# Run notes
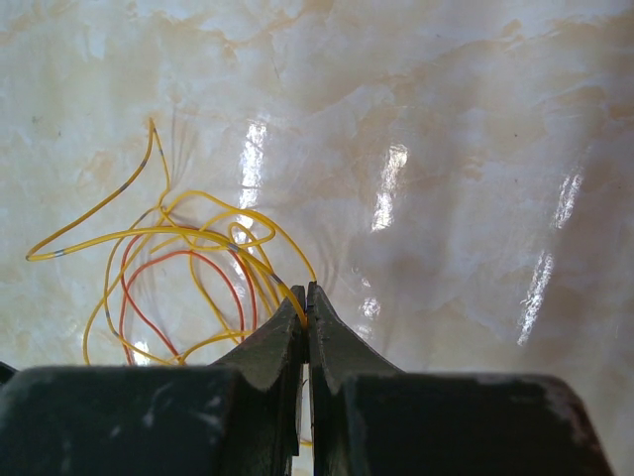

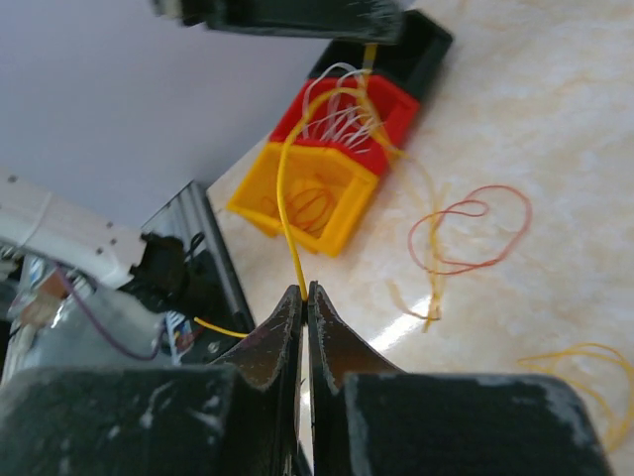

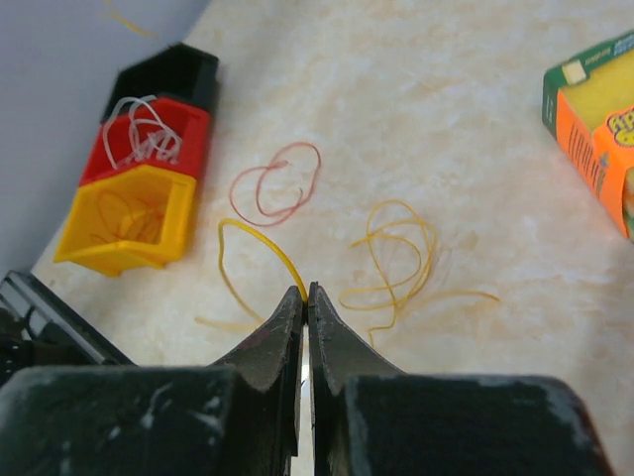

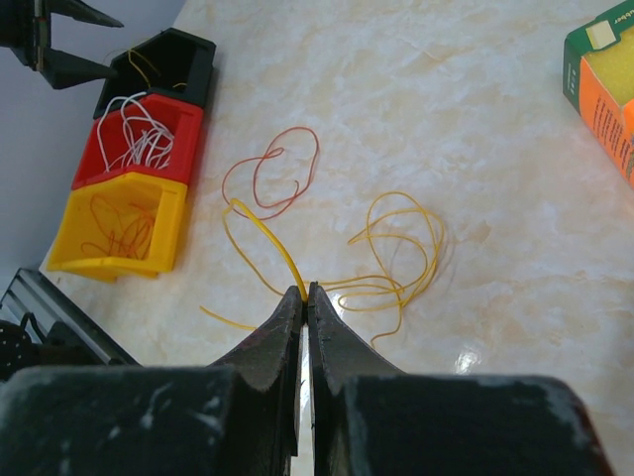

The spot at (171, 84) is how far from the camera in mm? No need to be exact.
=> 628mm
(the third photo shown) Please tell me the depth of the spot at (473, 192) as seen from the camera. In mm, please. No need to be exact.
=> 381mm
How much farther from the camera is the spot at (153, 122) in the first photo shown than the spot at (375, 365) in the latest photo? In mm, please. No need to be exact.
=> 135mm
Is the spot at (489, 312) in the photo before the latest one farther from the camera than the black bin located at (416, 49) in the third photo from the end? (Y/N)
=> N
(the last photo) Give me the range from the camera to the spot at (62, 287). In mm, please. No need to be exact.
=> 625mm
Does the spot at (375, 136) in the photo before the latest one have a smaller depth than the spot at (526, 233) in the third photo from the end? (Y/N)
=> N
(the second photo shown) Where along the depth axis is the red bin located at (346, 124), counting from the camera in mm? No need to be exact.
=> 585mm
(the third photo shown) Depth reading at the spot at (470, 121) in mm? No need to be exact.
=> 416mm
